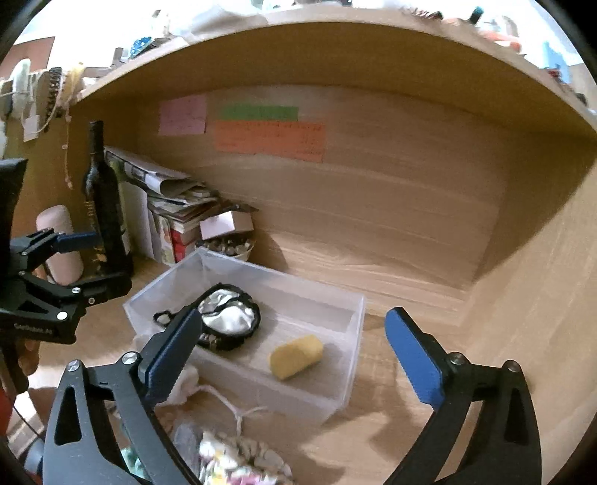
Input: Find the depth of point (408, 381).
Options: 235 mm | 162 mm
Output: 235 mm
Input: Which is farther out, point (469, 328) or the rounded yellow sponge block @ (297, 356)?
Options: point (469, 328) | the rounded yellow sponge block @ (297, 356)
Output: point (469, 328)
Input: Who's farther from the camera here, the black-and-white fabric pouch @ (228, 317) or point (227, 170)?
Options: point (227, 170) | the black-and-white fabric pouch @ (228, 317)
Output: point (227, 170)
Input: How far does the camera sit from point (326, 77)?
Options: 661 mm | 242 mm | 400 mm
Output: 242 mm
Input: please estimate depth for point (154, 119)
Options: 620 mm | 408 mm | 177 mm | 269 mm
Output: 408 mm
